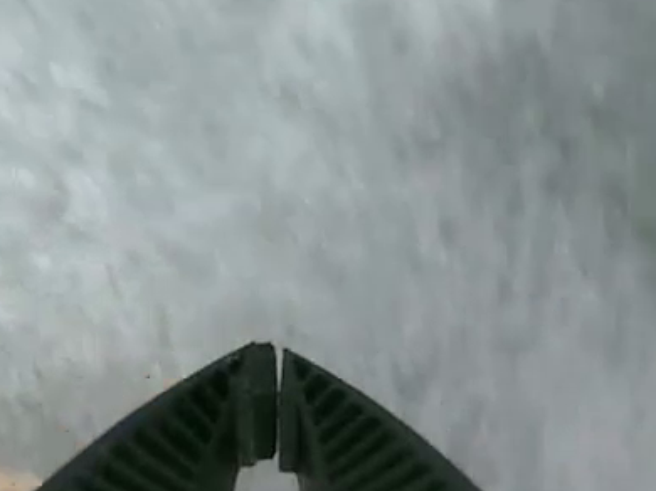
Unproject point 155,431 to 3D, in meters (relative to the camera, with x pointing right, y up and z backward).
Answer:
(-0.025, -0.026, -0.108)

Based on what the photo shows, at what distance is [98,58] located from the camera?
18.5 centimetres

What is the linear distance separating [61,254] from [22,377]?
0.125 feet

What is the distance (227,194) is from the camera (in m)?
0.196

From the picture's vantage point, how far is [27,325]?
0.205 m

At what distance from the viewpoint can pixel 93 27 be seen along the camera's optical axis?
183 millimetres

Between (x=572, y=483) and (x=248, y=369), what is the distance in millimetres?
140

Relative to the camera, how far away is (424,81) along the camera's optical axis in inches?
7.43

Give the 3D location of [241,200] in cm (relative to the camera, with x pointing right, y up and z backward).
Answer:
(-2.3, 1.2, -19.7)

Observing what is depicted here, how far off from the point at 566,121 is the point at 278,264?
0.272ft

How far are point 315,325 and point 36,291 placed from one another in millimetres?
75

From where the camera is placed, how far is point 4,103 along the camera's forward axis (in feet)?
0.616

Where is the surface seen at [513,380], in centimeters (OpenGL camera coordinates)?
(5.3, -3.8, -21.5)

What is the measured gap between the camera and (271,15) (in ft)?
0.601

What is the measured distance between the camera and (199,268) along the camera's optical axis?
0.202 meters

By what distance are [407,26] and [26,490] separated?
0.552 ft

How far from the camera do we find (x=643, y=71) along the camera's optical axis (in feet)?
0.623

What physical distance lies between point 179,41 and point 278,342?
0.272 feet
